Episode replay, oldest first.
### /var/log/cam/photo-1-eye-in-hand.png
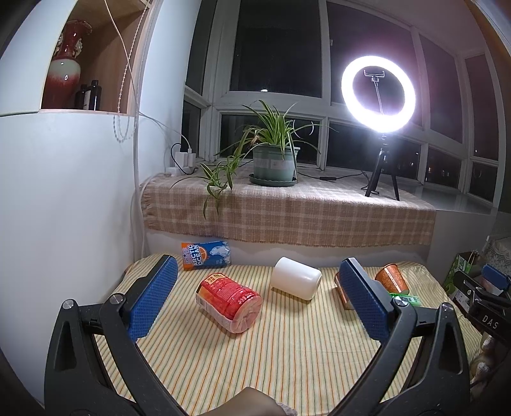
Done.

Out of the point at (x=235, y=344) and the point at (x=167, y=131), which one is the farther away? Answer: I think the point at (x=167, y=131).
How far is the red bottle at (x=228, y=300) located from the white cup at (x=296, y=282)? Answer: ~15.3 centimetres
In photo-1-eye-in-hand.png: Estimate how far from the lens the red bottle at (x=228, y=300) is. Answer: 27.6 centimetres, roughly.
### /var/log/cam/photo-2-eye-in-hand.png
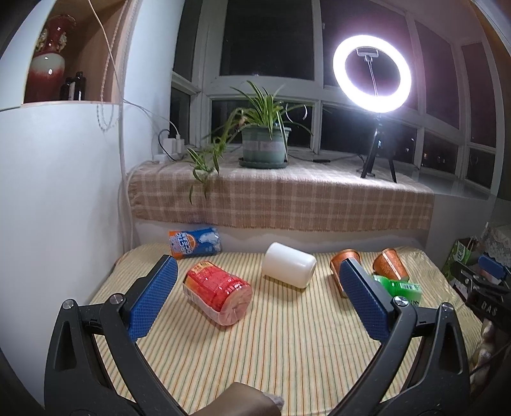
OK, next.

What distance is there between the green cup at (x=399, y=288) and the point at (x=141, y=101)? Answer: They're about 79.7 centimetres apart.
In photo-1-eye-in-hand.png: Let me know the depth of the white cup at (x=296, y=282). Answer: Depth: 36.7 centimetres.
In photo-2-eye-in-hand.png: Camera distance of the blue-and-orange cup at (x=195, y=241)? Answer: It's about 43.5 centimetres away.
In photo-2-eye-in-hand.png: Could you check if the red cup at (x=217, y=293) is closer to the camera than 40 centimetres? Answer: yes
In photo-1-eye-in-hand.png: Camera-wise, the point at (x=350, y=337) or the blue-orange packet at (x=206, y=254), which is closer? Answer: The point at (x=350, y=337) is nearer the lens.
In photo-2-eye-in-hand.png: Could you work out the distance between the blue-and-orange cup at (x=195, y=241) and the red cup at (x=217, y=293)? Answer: 20.0 centimetres or so.
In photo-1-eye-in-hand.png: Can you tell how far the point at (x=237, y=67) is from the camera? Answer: Maybe 103.8 centimetres.
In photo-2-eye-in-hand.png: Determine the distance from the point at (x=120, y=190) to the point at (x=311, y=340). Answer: I get 56.0 centimetres.
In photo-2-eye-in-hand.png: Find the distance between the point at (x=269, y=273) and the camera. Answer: Around 37.8 centimetres.
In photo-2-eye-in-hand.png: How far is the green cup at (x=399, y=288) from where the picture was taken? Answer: Close to 26.6 centimetres.
